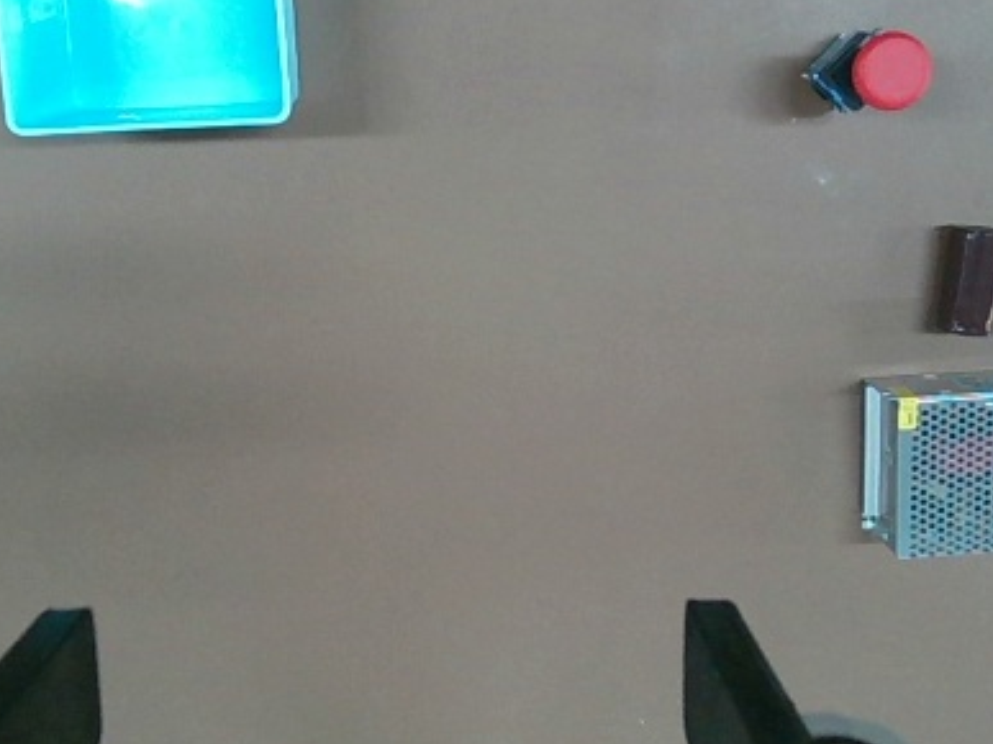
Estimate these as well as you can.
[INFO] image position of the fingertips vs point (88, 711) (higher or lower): higher
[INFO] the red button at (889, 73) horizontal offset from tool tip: right: 8.7 inches
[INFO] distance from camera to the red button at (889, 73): 19.1 inches
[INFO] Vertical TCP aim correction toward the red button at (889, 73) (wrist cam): up
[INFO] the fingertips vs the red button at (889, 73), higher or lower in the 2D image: lower
